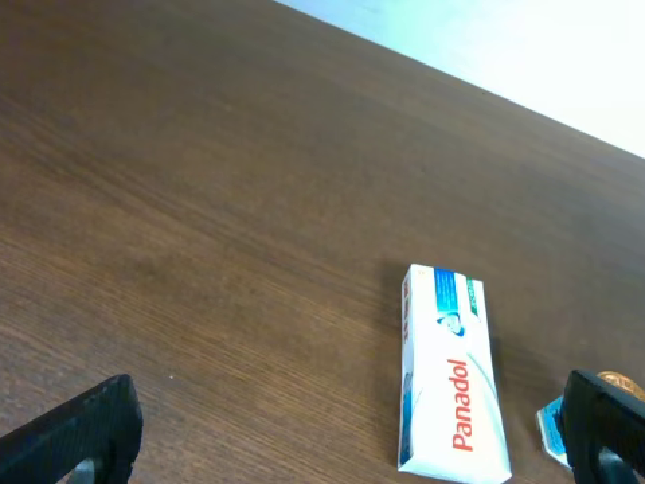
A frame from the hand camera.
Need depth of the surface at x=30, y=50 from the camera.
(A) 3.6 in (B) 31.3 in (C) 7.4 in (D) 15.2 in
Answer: (D) 15.2 in
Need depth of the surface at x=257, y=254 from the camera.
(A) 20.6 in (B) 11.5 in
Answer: (B) 11.5 in
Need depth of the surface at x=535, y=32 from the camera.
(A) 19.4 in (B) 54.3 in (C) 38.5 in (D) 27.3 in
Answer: (A) 19.4 in
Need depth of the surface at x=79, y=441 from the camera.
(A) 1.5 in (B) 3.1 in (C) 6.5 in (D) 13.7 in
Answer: (B) 3.1 in
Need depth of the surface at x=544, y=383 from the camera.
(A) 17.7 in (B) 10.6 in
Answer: (B) 10.6 in
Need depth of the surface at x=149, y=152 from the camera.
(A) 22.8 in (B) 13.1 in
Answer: (B) 13.1 in
